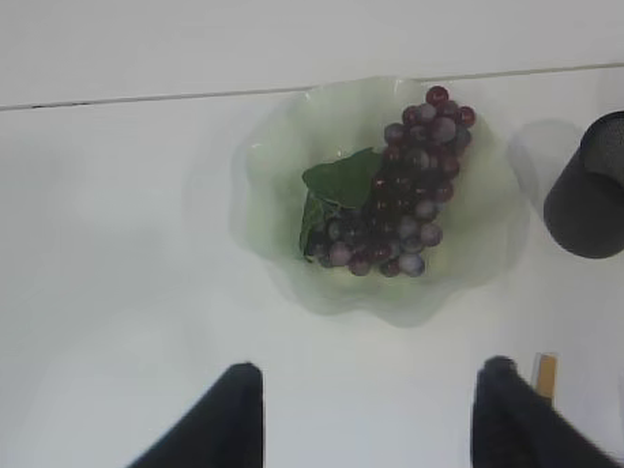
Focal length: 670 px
Operator: I want to know how far the surface at [487, 200] is from the camera. Give it in centimeters.
Robot: about 54.1 cm
Operator: Is the surface at [581, 441] at a shallower depth than the surface at [319, 331]?
Robot: yes
Operator: What distance is there between the surface at [581, 441] and the surface at [292, 384]? Give it in centimeters.
Robot: about 45.3 cm
Operator: Depth estimate for the surface at [292, 384], please. Give it in centimeters.
Robot: about 52.9 cm
Operator: How far away from the viewer does the surface at [611, 207] sit? Give it in centimeters.
Robot: about 47.4 cm
Operator: distance from camera to the surface at [213, 223]? Give it in centimeters.
Robot: about 58.5 cm
